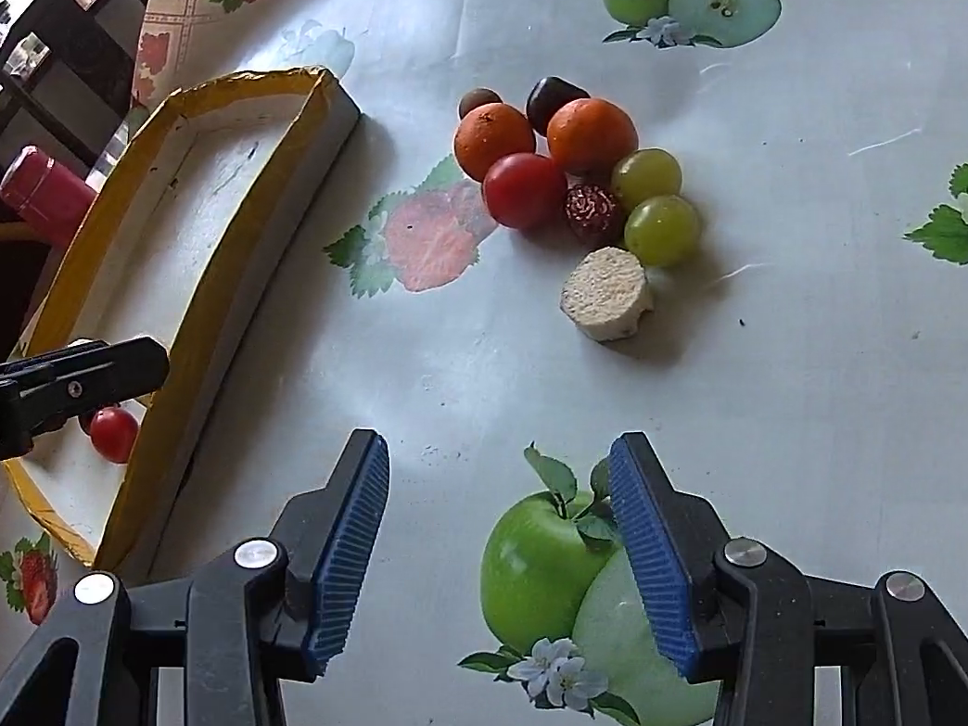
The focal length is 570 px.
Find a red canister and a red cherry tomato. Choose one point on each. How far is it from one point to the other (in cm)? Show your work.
Red canister: at (48, 197), depth ≈ 42.0 cm
Red cherry tomato: at (522, 184), depth ≈ 21.5 cm
Offset in the image plane ≈ 44.3 cm
Depth offset = 42.0 − 21.5 = 20.5 cm
Total distance = √(offset in the image plane² + depth offset²) = √(44.3² + 20.5²) = 48.8 cm
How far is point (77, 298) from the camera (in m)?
0.33
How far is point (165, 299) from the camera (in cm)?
32.1
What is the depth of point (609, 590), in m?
0.15
